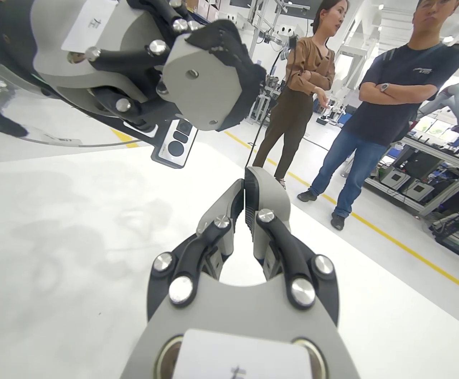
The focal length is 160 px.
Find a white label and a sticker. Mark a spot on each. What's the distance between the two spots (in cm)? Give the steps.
White label: pixel (87, 27), depth ~ 9.0 cm
Sticker: pixel (243, 359), depth ~ 4.3 cm
Offset across the image ~ 16.0 cm
Depth offset = 9.0 - 4.3 = 4.7 cm
Total distance = sqrt(offset across the image**2 + depth offset**2) = sqrt(16.0**2 + 4.7**2) = 16.7 cm
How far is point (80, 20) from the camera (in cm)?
9.0
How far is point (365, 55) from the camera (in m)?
4.389
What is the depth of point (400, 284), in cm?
33.8
